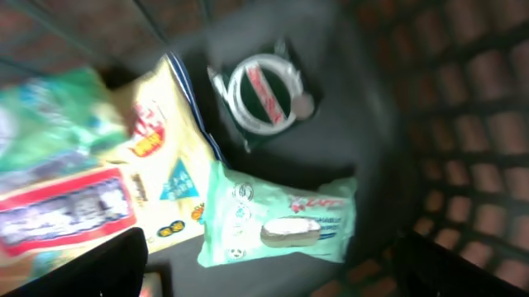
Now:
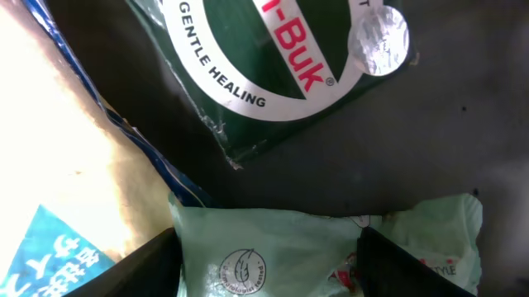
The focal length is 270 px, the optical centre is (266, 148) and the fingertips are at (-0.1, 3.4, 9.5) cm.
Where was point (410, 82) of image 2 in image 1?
[317, 122]
